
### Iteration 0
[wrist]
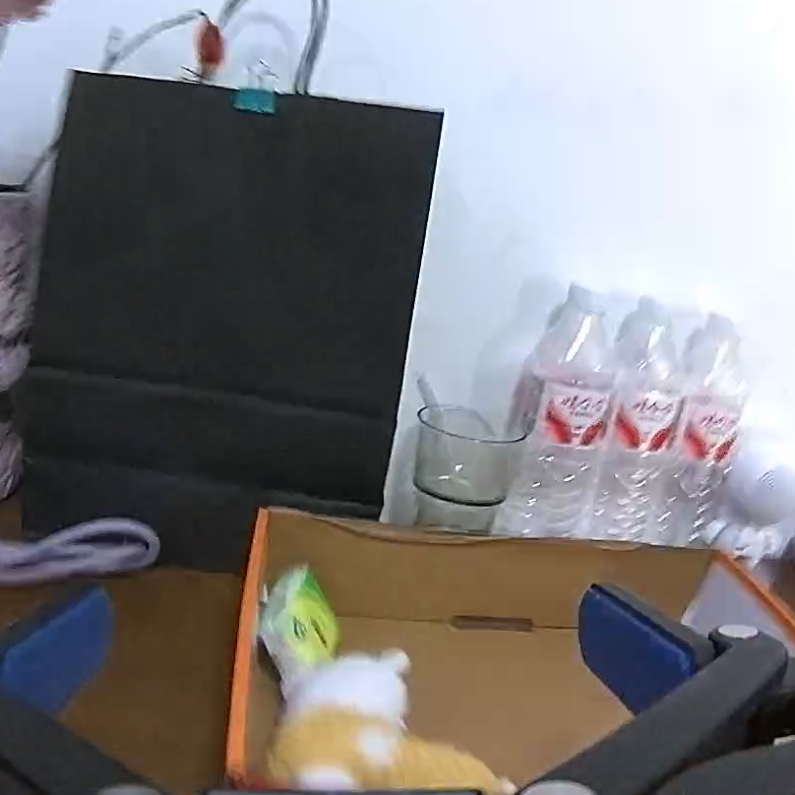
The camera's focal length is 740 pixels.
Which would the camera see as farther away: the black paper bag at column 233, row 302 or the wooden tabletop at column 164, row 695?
The black paper bag.

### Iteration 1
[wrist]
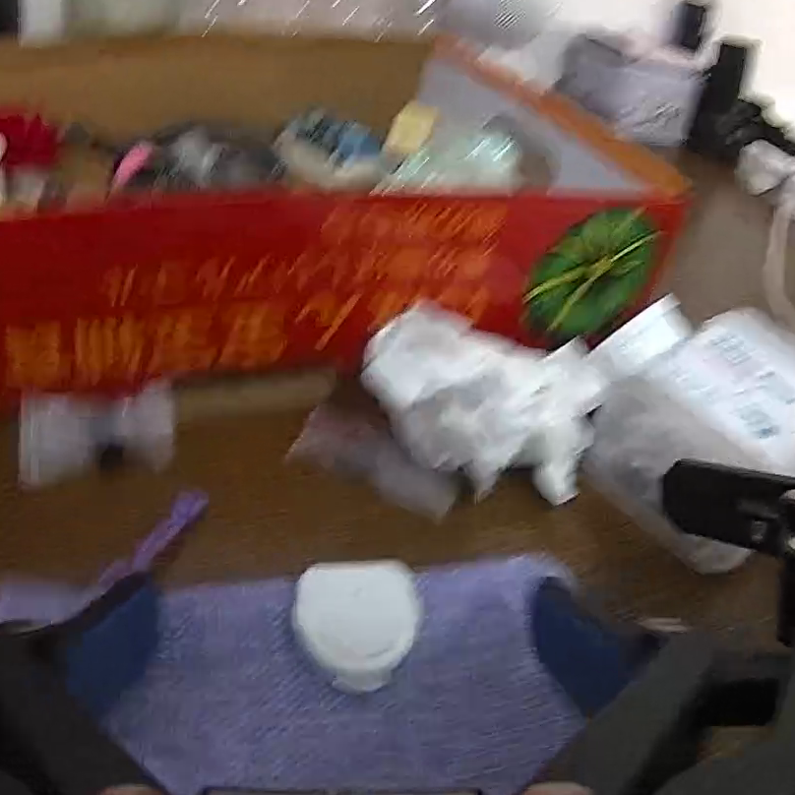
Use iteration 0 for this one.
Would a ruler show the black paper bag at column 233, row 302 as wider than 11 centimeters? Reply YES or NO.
YES.
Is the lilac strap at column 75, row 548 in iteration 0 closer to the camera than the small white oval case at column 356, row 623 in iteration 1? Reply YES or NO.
NO.
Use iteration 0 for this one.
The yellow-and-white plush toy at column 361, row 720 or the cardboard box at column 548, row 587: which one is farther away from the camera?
The cardboard box.
